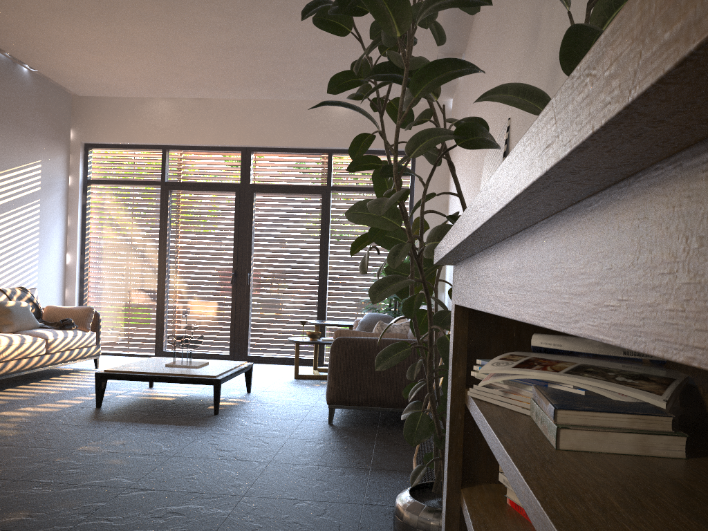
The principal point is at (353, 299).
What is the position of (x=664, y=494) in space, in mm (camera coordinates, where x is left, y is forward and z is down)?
(-352, 695, 221)

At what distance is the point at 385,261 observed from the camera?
2181 mm

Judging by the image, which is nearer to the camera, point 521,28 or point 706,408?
point 706,408

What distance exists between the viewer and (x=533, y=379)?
114cm

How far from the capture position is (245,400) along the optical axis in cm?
559

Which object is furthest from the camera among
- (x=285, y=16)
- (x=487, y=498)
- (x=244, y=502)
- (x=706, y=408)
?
(x=285, y=16)

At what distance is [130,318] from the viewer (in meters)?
8.50

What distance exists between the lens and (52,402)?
5147 millimetres

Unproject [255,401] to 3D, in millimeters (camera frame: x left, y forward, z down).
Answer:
(897, 5575, 930)

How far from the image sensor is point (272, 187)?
8253 millimetres

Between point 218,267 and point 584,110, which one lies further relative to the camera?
point 218,267

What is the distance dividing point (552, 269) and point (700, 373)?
687 mm

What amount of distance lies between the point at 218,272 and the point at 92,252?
1810mm

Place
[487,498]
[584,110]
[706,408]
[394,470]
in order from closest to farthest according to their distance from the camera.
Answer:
[584,110] < [706,408] < [487,498] < [394,470]

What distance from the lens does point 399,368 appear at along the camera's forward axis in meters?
4.66

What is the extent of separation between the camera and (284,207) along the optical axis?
8.31m

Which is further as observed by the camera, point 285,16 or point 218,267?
point 218,267

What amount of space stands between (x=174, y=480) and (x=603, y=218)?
3267 millimetres

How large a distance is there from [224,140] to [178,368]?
3.95 meters

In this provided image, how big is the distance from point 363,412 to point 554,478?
461cm

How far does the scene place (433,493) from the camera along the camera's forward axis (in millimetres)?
2163

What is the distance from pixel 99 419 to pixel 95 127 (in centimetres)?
517

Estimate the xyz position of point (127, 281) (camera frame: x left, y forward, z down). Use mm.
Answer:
(3142, 8496, -242)
